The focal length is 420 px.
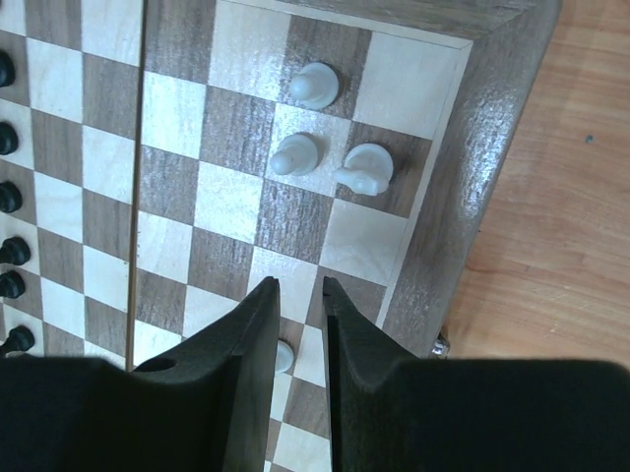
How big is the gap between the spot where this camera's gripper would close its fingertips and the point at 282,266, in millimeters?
37

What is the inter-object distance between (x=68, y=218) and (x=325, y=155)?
13.8 cm

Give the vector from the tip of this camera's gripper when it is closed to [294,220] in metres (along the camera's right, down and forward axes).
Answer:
(-0.003, -0.025, 0.026)

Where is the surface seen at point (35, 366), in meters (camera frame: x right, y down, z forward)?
(-0.022, 0.010, 0.033)

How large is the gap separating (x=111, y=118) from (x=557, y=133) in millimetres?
183

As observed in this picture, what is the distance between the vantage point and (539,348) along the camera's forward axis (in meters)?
0.190

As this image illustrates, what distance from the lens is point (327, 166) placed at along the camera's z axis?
163 millimetres

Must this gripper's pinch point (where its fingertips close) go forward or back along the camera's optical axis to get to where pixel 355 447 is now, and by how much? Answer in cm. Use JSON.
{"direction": "back", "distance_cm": 8.9}

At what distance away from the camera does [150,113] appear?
0.580 ft

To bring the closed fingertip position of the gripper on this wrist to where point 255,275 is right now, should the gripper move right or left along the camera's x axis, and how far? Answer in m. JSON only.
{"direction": "left", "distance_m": 0.021}

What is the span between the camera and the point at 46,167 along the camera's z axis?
20.4cm

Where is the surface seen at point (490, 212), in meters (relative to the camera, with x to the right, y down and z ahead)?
(0.074, -0.010, 0.177)

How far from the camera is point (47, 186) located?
20.8cm

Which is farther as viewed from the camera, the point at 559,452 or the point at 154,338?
the point at 154,338

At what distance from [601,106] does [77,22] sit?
0.208m

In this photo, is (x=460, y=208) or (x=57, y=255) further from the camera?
(x=57, y=255)

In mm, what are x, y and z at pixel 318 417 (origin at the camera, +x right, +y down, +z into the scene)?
(2, 89, 208)

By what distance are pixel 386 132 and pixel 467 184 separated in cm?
3.5

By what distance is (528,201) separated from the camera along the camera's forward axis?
0.171 meters

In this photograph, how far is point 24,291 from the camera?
24.1cm

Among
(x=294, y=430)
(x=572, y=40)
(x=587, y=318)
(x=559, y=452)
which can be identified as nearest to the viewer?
(x=559, y=452)

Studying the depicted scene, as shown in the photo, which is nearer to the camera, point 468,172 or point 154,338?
point 468,172

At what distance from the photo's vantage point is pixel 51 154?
20.1 centimetres

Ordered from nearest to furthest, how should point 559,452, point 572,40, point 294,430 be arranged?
point 559,452 < point 572,40 < point 294,430

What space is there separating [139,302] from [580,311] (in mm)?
205

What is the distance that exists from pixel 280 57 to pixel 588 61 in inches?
4.36

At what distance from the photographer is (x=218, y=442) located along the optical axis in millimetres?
62
